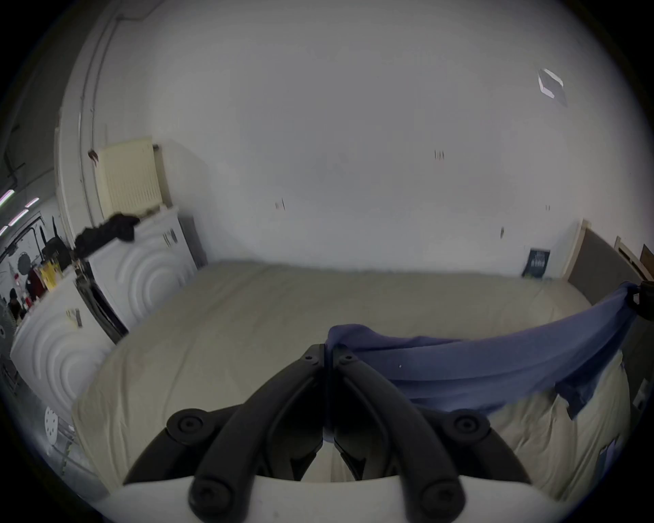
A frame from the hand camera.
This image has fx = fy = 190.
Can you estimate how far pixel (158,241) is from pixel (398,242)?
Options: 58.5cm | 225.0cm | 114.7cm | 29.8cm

114.7cm

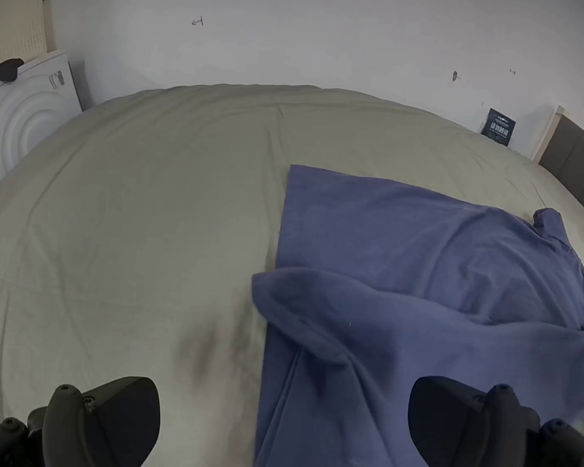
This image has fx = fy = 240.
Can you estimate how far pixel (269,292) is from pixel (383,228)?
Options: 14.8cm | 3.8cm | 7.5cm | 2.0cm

14.8cm

